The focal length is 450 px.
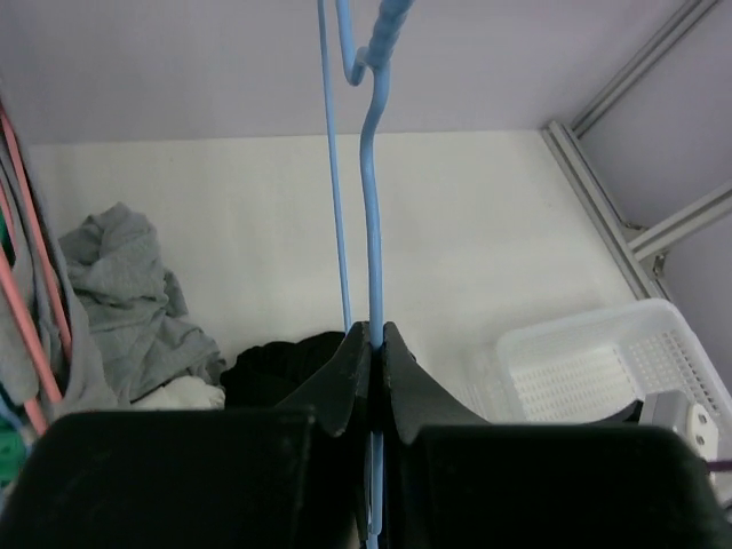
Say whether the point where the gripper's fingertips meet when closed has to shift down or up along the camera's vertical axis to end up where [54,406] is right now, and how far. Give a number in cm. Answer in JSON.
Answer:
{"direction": "down", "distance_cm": 3.6}

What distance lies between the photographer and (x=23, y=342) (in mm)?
180

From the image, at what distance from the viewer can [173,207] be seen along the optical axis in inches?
24.00

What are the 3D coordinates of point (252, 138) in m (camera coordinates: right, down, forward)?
(-0.187, -0.213, 0.698)

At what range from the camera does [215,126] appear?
65.7 centimetres

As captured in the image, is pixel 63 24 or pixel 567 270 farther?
pixel 567 270

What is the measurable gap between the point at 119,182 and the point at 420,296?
0.45 meters

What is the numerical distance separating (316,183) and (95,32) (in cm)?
32.9

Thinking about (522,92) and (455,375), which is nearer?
(455,375)

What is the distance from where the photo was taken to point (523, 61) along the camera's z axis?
0.73m

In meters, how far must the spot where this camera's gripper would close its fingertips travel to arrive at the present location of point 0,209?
0.23

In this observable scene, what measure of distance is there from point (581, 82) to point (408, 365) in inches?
35.66

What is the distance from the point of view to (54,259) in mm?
273

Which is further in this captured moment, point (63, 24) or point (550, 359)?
point (550, 359)

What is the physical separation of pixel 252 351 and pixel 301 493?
1.674 feet

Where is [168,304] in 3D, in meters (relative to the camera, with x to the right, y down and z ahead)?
(-0.242, 0.035, 0.530)

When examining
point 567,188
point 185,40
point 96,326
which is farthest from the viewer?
point 567,188

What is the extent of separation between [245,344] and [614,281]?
2.145ft

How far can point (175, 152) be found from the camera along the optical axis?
0.65 m

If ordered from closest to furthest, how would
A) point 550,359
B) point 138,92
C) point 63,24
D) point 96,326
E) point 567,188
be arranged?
point 96,326, point 63,24, point 138,92, point 550,359, point 567,188

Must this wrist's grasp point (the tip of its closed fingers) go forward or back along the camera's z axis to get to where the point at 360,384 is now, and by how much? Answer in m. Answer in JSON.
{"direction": "back", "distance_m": 0.057}

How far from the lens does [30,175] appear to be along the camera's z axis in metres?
0.29

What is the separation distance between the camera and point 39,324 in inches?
8.61

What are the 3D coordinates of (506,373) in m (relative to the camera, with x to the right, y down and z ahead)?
(0.161, 0.118, 0.536)

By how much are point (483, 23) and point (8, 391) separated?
68.0 cm

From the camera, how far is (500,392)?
0.60 meters

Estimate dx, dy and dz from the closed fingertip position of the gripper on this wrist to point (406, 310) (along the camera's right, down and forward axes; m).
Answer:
(0.049, 0.032, 0.502)
